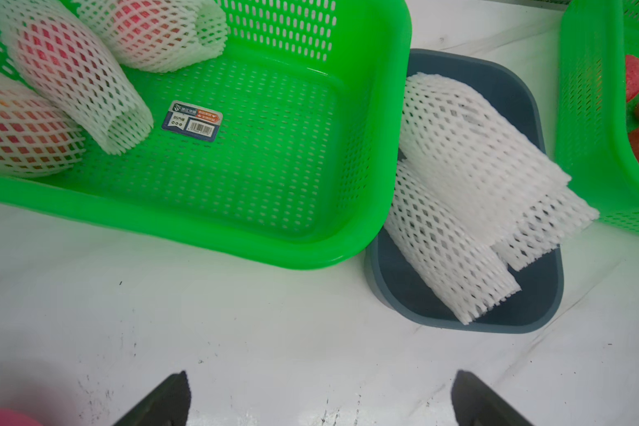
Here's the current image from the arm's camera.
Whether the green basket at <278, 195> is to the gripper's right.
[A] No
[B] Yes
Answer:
A
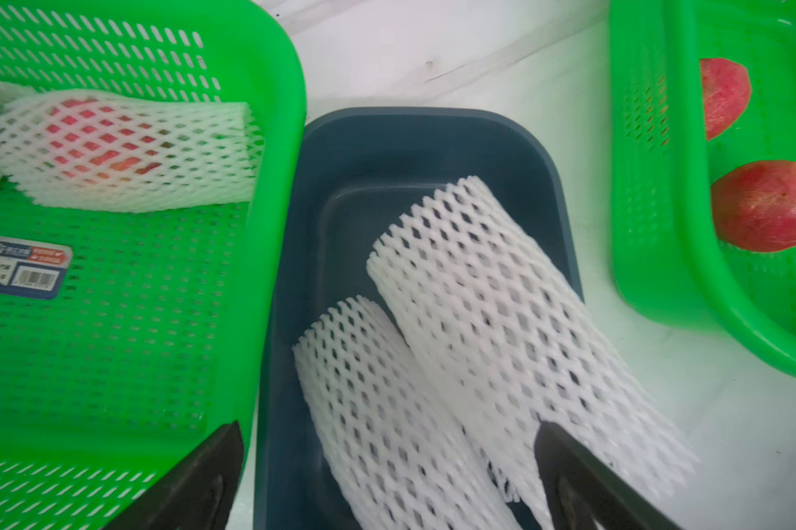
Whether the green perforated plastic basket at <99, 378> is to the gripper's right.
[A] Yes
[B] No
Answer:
B
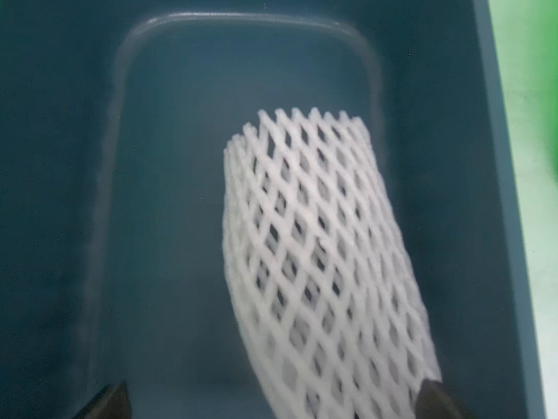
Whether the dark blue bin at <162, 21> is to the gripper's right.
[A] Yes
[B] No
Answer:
B
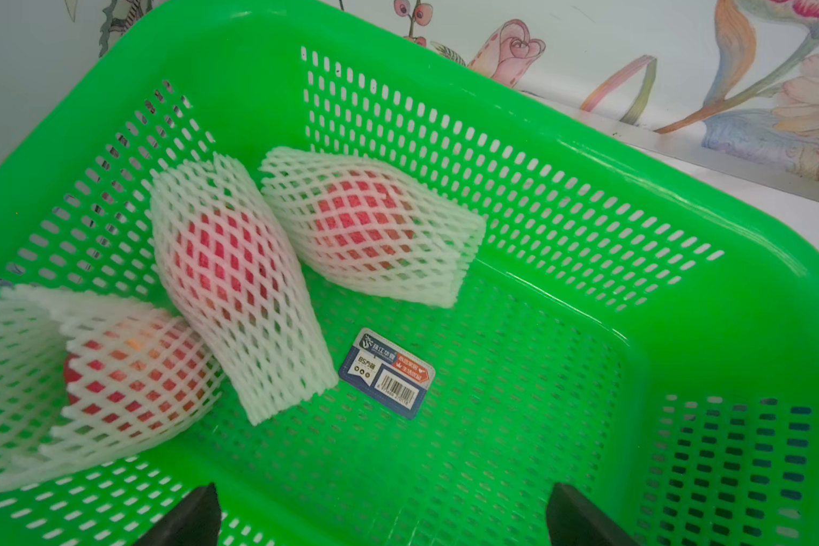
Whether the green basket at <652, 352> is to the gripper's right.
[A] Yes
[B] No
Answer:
A
